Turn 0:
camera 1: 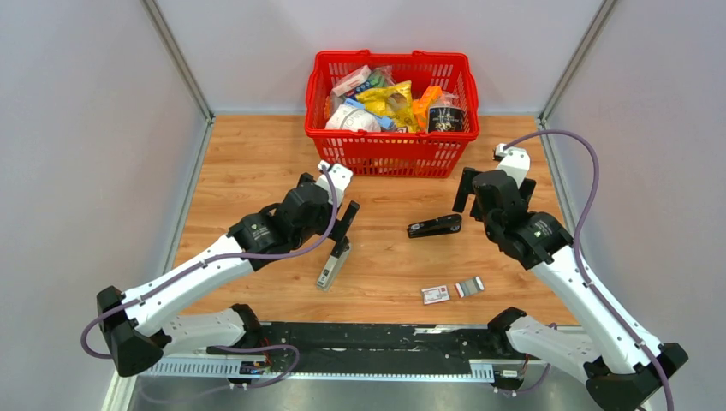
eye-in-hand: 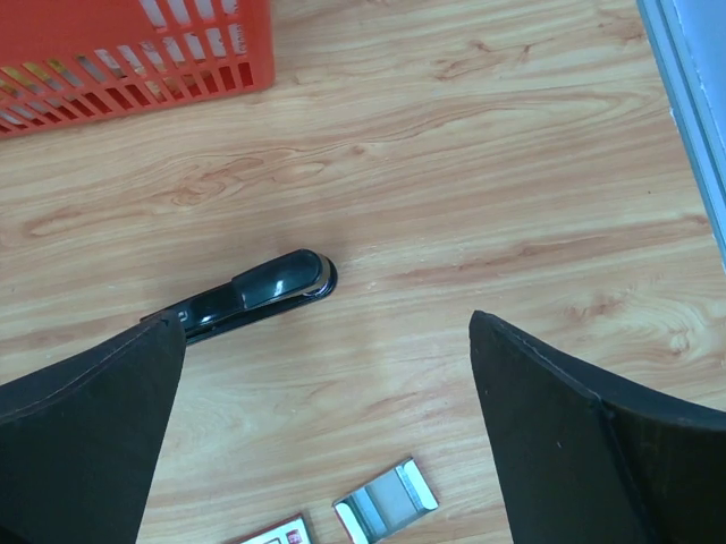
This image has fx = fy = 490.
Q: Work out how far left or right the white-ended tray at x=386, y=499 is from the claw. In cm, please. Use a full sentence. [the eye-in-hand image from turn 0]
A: The horizontal offset in the image from the tool tip to the white-ended tray at x=386, y=499 is 4.5 cm to the right.
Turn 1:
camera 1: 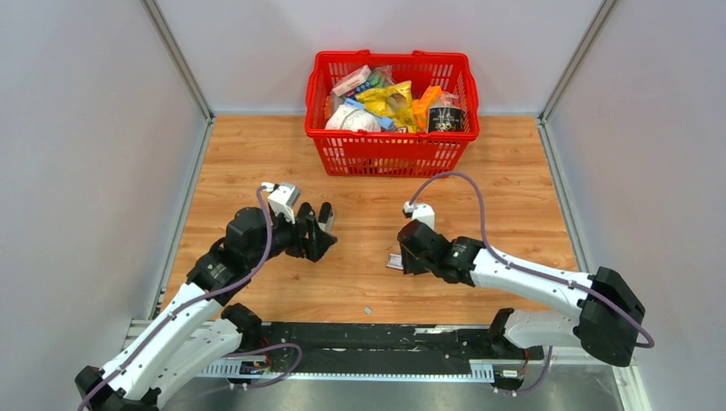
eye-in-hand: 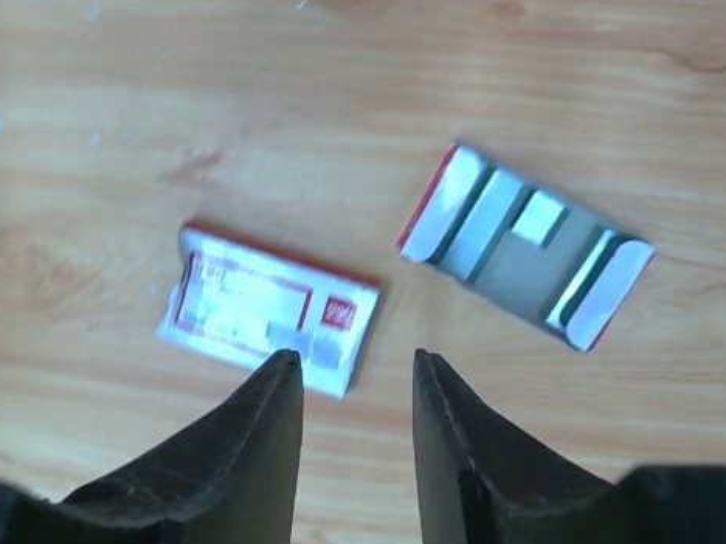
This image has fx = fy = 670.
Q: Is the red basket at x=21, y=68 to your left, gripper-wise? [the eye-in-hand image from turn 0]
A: yep
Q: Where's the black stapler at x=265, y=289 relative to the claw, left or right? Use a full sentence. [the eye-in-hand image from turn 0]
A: For alignment with the black stapler at x=265, y=289, the direction of travel is left.
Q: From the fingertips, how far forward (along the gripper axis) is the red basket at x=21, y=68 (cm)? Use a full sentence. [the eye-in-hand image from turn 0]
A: Along where the gripper points, the separation between its tips and the red basket at x=21, y=68 is 21.9 cm.
